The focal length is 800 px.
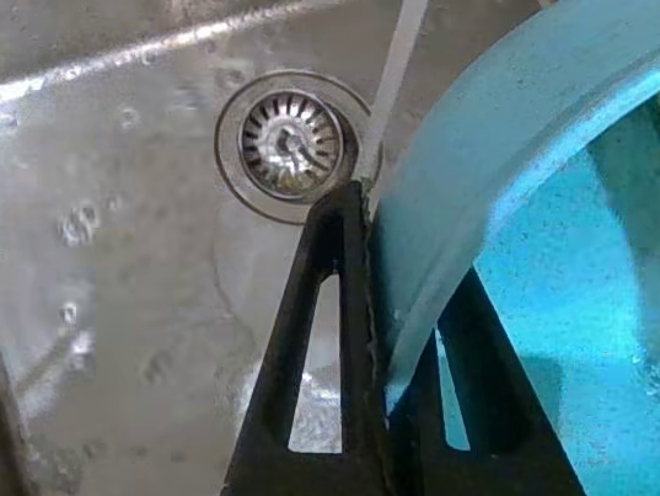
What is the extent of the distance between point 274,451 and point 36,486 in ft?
1.42

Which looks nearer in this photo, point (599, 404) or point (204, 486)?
point (599, 404)

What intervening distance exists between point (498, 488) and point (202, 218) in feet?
1.53

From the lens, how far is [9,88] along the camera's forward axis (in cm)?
52.9

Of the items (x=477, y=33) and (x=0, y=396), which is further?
(x=477, y=33)

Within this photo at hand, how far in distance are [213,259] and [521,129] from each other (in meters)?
0.45

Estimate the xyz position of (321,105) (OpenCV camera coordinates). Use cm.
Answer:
(-0.7, -10.3, 57.4)

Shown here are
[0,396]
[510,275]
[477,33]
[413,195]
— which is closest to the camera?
[413,195]

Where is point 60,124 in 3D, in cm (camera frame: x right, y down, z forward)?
(-18.3, -8.4, 53.3)

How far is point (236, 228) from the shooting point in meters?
0.54

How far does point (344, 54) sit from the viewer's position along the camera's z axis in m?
0.59

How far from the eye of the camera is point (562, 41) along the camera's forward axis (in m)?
0.11

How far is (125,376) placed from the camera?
0.49 m

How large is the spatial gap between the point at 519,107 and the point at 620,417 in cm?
9.5

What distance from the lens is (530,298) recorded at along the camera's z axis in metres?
0.17

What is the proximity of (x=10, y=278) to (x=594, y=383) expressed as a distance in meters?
0.42

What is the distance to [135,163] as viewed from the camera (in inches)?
21.16

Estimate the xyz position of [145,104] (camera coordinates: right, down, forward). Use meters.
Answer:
(-0.128, -0.100, 0.549)

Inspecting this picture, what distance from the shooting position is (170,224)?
0.53 meters

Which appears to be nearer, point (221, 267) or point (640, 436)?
point (640, 436)

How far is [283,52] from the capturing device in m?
0.58

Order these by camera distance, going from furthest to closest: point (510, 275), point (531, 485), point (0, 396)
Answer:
point (0, 396)
point (510, 275)
point (531, 485)

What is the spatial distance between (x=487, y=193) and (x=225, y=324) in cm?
43.6
